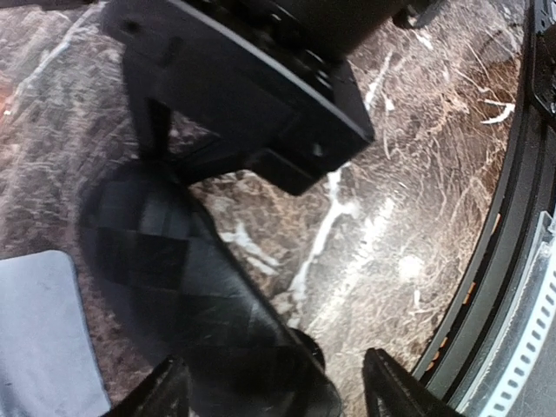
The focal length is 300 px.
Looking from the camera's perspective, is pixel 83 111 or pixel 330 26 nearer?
pixel 330 26

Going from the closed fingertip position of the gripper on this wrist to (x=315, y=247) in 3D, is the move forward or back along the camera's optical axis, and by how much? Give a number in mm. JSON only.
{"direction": "forward", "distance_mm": 67}

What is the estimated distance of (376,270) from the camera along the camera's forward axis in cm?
16.0

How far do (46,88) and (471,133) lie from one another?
30.7cm

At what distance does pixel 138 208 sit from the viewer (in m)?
0.11

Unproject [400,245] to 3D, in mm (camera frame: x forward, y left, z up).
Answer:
(163, -76, -21)

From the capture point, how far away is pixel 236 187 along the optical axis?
16.0cm

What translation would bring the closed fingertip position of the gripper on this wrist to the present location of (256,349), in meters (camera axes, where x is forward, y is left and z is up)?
(0.015, 0.008, -0.001)

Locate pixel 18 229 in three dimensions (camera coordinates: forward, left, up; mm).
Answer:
(145, 163, -13)

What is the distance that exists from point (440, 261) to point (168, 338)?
0.16 meters

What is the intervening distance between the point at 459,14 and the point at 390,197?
0.670 feet

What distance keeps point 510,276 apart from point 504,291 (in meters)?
0.01

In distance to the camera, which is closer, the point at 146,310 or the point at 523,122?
the point at 146,310

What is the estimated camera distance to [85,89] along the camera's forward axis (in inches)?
6.29

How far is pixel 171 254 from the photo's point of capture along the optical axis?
10.6 centimetres

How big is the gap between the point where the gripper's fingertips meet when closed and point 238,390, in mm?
29

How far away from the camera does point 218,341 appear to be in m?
0.11

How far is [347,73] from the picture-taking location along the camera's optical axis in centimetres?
7.8

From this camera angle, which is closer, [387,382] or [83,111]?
[387,382]

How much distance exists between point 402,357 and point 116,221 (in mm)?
172

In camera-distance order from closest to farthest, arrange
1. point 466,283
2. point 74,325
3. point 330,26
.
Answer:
1. point 330,26
2. point 74,325
3. point 466,283

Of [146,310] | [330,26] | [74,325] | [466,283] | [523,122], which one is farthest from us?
[523,122]

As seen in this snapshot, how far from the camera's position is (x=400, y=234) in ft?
0.54

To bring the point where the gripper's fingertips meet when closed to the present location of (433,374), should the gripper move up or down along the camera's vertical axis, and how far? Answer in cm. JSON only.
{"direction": "down", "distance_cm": 5.4}

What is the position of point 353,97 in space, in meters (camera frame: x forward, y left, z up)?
(0.066, -0.020, 0.027)

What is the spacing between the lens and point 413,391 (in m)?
0.06

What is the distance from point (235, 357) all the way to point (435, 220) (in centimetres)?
14.1
